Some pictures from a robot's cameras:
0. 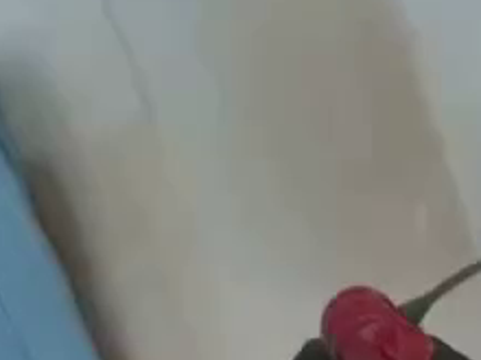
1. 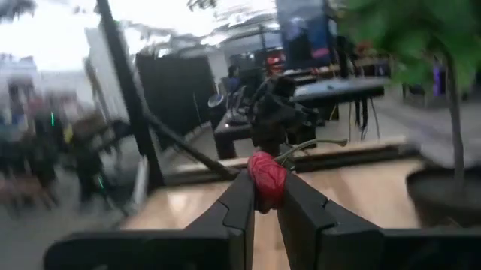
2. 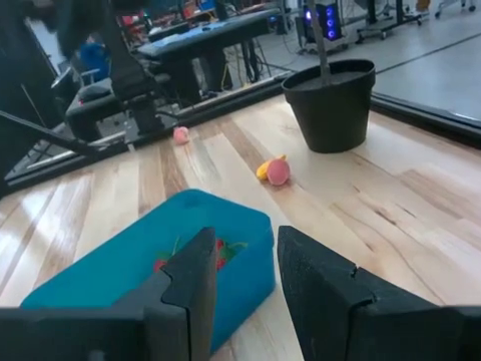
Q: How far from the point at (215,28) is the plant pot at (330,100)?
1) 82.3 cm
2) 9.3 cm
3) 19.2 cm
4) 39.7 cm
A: 1) 82.3 cm
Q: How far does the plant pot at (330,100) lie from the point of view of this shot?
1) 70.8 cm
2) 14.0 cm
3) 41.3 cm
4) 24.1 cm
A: 3) 41.3 cm
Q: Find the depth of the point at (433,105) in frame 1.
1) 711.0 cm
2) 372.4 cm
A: 2) 372.4 cm
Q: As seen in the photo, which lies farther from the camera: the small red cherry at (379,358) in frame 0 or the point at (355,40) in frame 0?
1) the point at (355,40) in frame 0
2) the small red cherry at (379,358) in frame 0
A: 1) the point at (355,40) in frame 0
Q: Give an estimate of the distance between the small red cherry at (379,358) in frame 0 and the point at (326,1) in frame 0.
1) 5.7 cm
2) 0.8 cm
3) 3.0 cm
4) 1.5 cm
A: 1) 5.7 cm
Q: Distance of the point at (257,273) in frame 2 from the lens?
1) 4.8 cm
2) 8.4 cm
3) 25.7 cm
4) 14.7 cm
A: 3) 25.7 cm
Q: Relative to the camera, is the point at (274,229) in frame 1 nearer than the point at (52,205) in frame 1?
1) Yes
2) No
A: 1) Yes
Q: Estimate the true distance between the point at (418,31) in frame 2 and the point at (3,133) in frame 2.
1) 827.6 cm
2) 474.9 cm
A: 2) 474.9 cm
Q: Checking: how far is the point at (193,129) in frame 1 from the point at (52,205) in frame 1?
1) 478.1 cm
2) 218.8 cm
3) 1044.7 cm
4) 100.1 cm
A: 2) 218.8 cm
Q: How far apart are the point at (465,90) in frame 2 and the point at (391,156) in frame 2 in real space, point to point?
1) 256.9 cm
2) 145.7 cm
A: 1) 256.9 cm
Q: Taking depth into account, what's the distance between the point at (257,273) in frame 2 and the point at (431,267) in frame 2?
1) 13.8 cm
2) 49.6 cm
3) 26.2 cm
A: 1) 13.8 cm
